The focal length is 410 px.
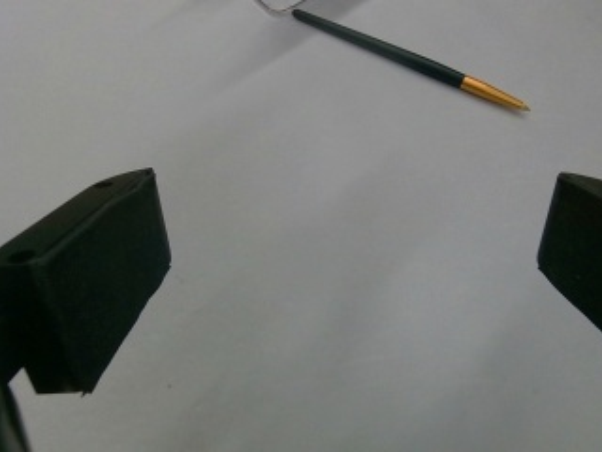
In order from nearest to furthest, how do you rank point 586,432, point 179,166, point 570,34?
point 586,432
point 179,166
point 570,34

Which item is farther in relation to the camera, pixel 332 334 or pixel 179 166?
pixel 179 166

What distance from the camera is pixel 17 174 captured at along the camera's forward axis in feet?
0.67

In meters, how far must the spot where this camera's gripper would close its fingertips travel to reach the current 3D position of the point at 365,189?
0.10

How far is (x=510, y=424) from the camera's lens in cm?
15.7

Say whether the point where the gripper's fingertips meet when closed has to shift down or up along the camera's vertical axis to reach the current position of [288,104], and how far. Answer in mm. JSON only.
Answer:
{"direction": "up", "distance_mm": 61}

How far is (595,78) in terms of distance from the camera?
0.23m

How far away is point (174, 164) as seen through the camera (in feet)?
0.68

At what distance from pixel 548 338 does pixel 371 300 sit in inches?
3.12

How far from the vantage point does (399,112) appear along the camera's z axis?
0.22 meters

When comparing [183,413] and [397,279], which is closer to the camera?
[183,413]

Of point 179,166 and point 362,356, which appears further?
point 179,166

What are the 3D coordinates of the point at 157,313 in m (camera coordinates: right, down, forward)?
(-0.060, 0.037, 0.177)

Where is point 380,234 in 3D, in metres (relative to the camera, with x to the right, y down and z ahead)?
(0.038, 0.004, 0.191)

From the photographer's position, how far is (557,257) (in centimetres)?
8.4

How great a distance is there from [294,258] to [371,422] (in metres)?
0.07

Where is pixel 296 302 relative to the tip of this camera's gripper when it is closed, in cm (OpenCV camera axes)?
(-1.5, 3.8, 7.1)

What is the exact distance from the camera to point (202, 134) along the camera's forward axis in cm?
21.4

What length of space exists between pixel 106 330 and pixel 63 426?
11.7 centimetres

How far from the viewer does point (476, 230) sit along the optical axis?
0.19 meters

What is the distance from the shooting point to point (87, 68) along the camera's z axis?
0.760 ft

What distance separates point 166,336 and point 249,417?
47 millimetres

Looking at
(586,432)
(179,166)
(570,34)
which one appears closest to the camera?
(586,432)

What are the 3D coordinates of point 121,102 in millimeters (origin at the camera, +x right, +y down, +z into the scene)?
(-95, -65, 222)

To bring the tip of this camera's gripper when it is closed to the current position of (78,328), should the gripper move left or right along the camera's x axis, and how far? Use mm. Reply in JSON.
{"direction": "left", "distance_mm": 48}

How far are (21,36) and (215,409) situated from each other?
0.23 meters

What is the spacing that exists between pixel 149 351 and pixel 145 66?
0.506 feet
